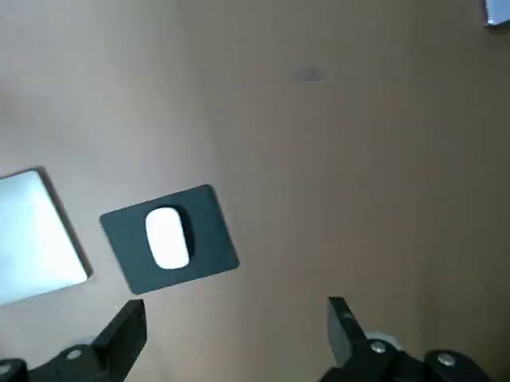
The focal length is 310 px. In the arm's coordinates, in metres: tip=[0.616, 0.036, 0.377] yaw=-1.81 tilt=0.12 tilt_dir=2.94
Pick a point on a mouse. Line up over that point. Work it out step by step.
Mouse: at (163, 223)
Where the gripper would land: (250, 173)
Gap right in the image ≈ -0.146 m
Gap up in the image ≈ -0.080 m
Image right, in the arm's axes = (cos(yaw), sin(yaw)) = (cos(-1.81), sin(-1.81)) = (-0.237, -0.972)
Image up, in the arm's axes = (-sin(yaw), cos(yaw)) = (0.972, -0.237)
Move = gap right · image right + gap up · image up = -0.146 · (-0.237, -0.972) + (-0.080) · (0.972, -0.237) = (-0.043, 0.161) m
Target = tip + move = (0.616, 0.036) + (-0.043, 0.161) = (0.573, 0.197) m
Length of the move = √((-0.043)² + 0.161²) = 0.167 m
Lined up before the move (within 0.02 m)? 0.167 ≥ 0.02, so no
